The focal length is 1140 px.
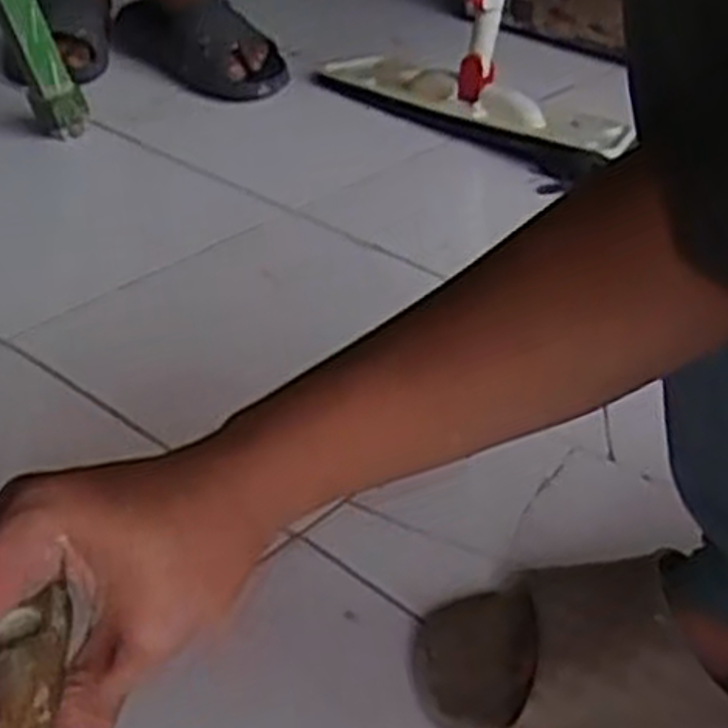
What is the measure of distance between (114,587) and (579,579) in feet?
1.002

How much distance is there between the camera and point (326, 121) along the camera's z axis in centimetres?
120.8

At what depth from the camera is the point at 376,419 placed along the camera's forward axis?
40.4cm

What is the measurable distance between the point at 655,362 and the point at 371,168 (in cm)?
73.9

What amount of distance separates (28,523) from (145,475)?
44mm

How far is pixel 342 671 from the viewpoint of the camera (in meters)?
0.607

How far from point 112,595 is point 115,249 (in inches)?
33.48

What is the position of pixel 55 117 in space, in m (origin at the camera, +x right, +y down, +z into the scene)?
(-0.306, -0.245, 1.130)

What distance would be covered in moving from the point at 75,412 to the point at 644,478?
386mm

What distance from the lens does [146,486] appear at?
14.86 inches

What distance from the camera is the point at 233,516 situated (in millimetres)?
378

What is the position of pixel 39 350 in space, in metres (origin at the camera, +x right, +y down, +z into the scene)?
(-0.236, -0.011, 0.837)

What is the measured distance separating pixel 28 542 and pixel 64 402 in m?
0.450

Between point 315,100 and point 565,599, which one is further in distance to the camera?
point 315,100

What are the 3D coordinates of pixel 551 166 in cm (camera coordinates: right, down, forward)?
(18.8, -19.7, 112.4)

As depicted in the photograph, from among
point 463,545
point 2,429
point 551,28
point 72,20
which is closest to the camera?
point 463,545

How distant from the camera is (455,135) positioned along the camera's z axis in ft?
3.943

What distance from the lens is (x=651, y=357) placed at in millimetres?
438

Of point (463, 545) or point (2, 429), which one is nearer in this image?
point (463, 545)

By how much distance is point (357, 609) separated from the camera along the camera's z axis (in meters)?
0.635

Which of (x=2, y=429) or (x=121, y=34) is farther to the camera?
(x=121, y=34)

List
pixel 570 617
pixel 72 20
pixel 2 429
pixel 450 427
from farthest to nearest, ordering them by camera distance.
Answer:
pixel 72 20 → pixel 2 429 → pixel 570 617 → pixel 450 427

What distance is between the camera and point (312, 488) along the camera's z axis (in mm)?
398
